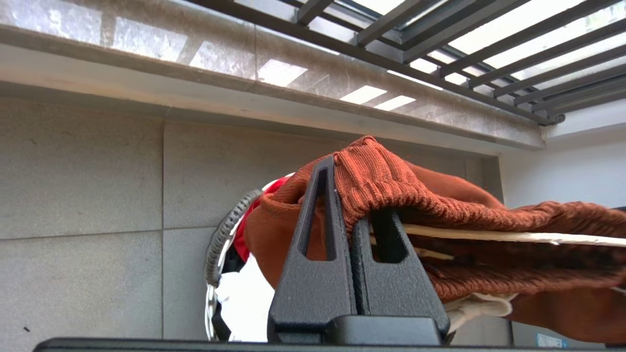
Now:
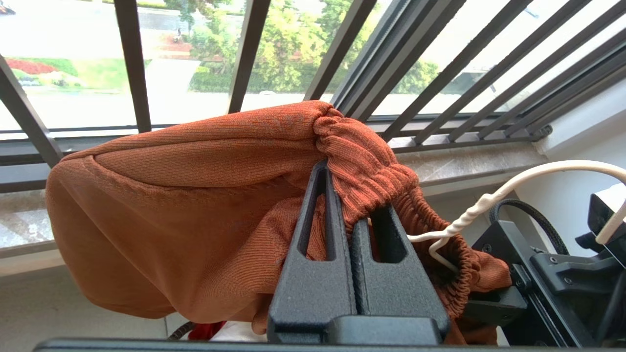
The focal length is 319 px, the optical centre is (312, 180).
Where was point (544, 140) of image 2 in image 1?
[553, 126]
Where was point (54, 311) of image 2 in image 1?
[32, 147]
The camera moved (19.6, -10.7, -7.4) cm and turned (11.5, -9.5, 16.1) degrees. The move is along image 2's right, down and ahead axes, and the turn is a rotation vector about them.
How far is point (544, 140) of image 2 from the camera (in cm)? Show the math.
In image 1: (553, 126)
Lens distortion: small
Corrected for the turn = (553, 126) rotated by (-11.5, 9.5, -16.1) degrees = (617, 107)
Shift in x = 617 - 544 = 73 px
Pixels from centre = 617 - 312 = 305 px
Depth = (focal length * move right - pixels from centre * move ahead) / shift = (319 * 19.6 - 305 * (-7.4)) / 73 = (6252.4 - (-2257)) / 73 = 8509.4 / 73 = 116.6 cm
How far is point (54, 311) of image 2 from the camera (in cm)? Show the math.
In image 1: (32, 147)
Lens distortion: small
Corrected for the turn = (32, 147) rotated by (-11.5, 9.5, -16.1) degrees = (119, 275)
Shift in x = 119 - 54 = 65 px
Pixels from centre = 119 - 312 = -193 px
Depth = (focal length * move right - pixels from centre * move ahead) / shift = (319 * 19.6 - (-193) * (-7.4)) / 65 = (6252.4 - 1428.2) / 65 = 4824.2 / 65 = 74.2 cm
